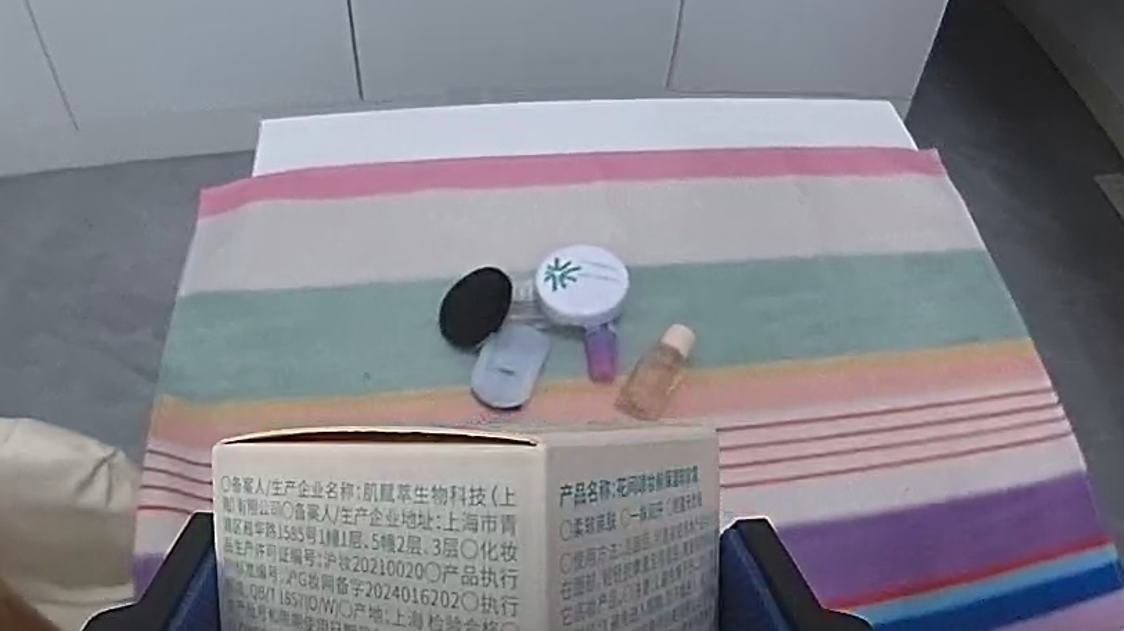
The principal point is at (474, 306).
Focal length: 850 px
Roughly where is the small vial relative to the camera, in millimeters? Use x right, y down, z forward for the axes and give x, y, z.
[109, 33, 500]
Relative to the camera, where is the black round disc? Axes are x right, y down, z forward; units are millimeters.
[2, -5, 520]
